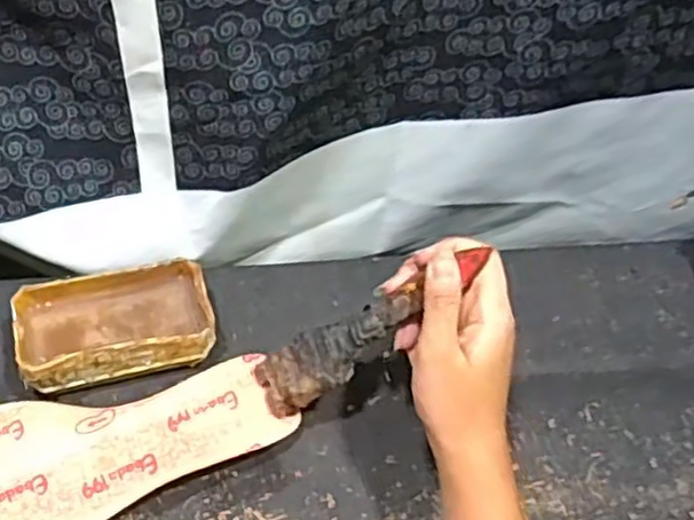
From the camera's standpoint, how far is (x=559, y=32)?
26.31 inches

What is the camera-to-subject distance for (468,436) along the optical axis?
1.328 feet

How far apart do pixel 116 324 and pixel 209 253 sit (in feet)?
0.64

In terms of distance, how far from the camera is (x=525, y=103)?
2.332 ft

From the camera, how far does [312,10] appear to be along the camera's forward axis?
21.72 inches

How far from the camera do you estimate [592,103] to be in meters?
0.74

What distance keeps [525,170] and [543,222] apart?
0.413 feet

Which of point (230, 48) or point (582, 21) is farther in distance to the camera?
point (582, 21)

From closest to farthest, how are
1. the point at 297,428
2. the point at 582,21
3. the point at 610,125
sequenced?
the point at 297,428 < the point at 582,21 < the point at 610,125

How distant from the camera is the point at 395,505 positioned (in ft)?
1.61

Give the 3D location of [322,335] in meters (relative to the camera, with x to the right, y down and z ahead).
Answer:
(-0.017, 0.046, 0.457)

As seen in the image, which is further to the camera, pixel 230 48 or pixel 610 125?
pixel 610 125

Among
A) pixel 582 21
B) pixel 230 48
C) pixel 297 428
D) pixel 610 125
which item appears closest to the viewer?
pixel 297 428

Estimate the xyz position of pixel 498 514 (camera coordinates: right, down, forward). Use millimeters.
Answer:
(73, 130, 399)

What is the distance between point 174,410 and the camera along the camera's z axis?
0.46 meters

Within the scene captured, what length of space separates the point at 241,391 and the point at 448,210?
395mm

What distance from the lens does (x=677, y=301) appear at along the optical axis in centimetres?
57.7

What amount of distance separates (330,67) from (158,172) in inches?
6.18

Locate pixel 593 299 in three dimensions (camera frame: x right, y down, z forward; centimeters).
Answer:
(15.9, 3.0, 56.8)

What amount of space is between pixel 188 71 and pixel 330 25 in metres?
0.10

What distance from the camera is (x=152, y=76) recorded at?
551mm

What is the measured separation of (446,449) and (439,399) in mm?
27

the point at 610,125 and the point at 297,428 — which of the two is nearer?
the point at 297,428
